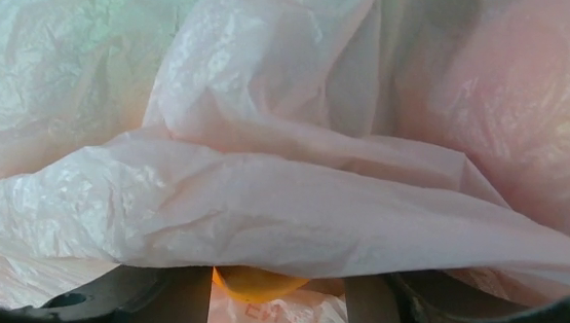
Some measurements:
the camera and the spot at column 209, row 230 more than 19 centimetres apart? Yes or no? No
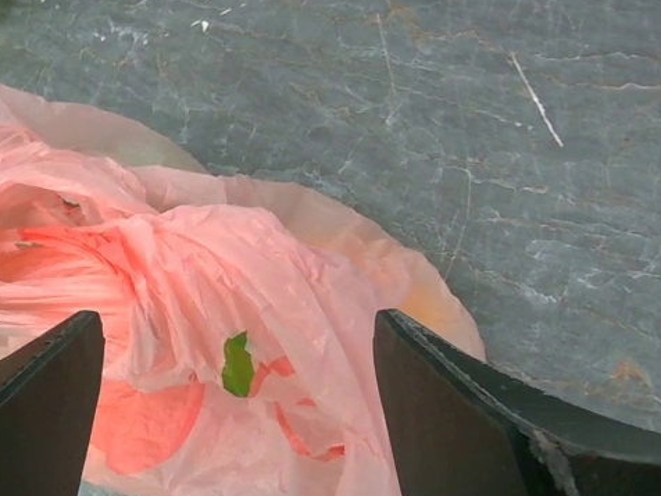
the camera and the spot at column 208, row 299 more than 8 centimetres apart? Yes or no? Yes
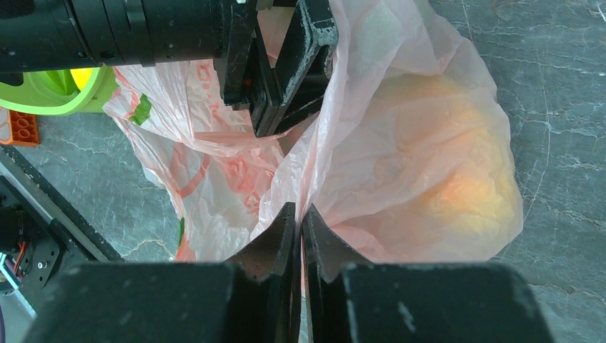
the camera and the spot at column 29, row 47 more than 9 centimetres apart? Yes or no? Yes
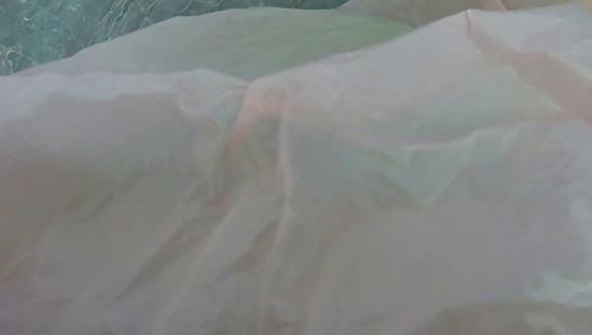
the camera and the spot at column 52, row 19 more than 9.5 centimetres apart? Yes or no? Yes
